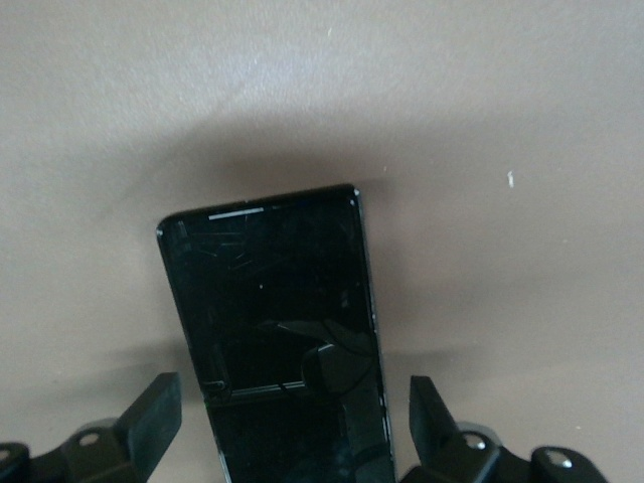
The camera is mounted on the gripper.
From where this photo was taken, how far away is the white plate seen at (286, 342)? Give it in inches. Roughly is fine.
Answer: I can't spot any white plate.
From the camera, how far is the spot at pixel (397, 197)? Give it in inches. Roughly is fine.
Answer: 6 in.
